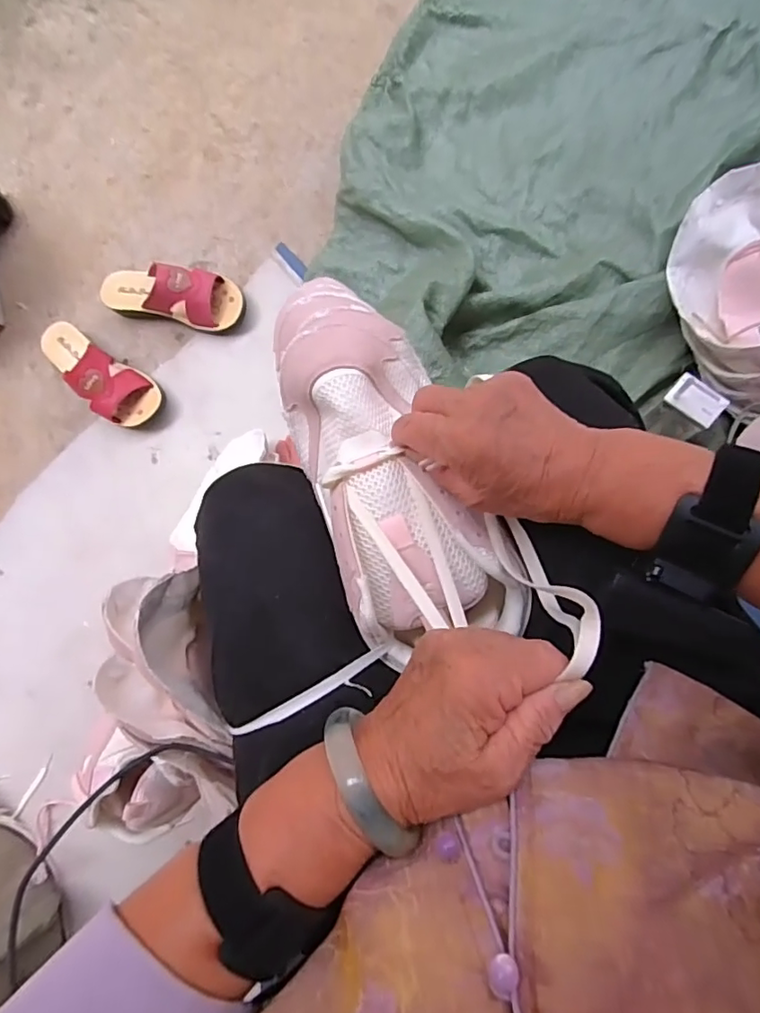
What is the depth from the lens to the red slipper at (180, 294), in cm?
81.4
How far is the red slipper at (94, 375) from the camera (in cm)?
82.8
